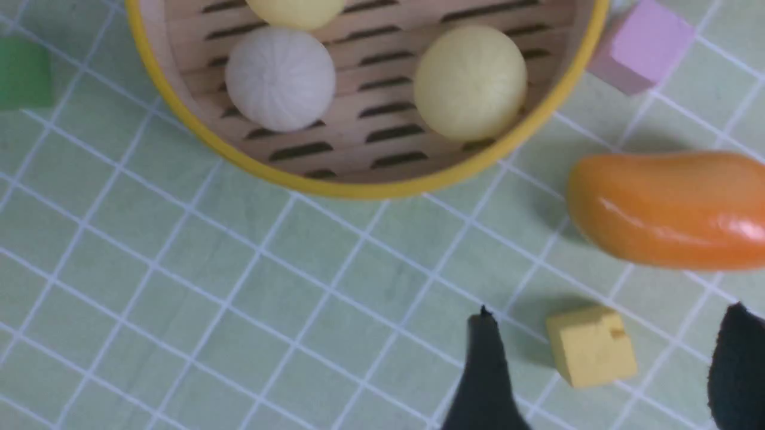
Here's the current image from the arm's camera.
(1) After turning the image 90 degrees clockwise, is the green cube near (25, 58) below or above the yellow bun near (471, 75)?
Solution: above
(2) If the image were flipped top-to-bottom, would the yellow bun lie to the left or right of the green cube near (25, 58)?
Solution: right
